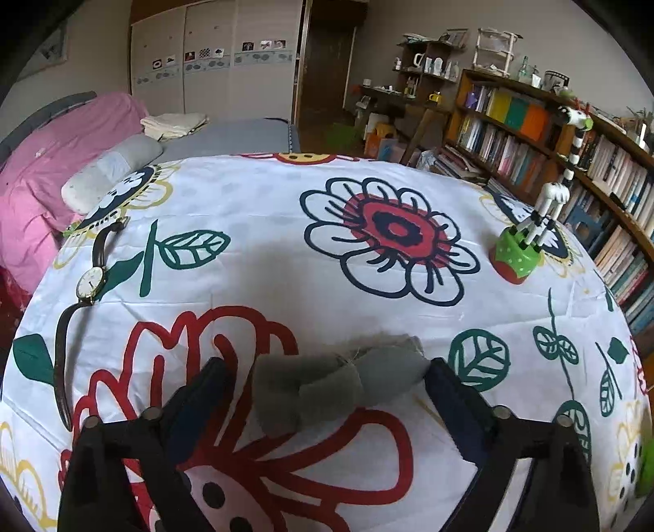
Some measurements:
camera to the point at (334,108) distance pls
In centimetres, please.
363.8 cm
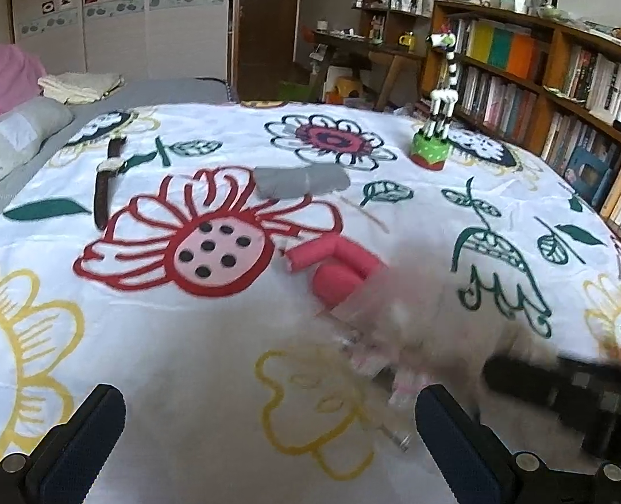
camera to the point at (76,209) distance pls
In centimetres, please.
25.9 cm
